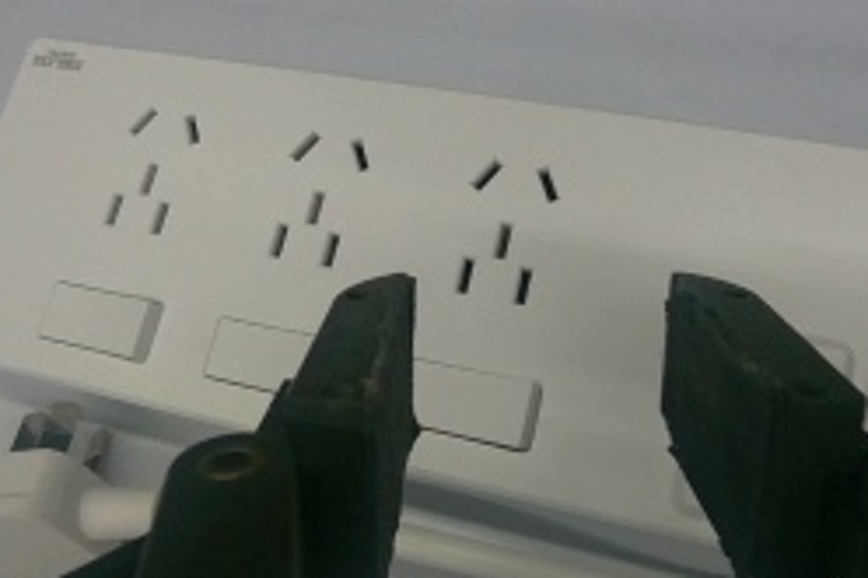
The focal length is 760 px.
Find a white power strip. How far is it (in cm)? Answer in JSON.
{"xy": [201, 190], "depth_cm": 17.8}
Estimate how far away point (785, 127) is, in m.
0.183
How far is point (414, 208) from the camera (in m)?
0.168
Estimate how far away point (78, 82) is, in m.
0.193
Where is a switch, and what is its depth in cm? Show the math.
Pixel: (103, 320)
Edges: (93, 347), (107, 293)
Apparent span = √((107 − 93)² + (347 − 293)²) = 56 px
Actual span ≈ 1.3 cm
Depth = focal length × actual span ÷ apparent span = 760 × 1.3 ÷ 56 = 17.6 cm
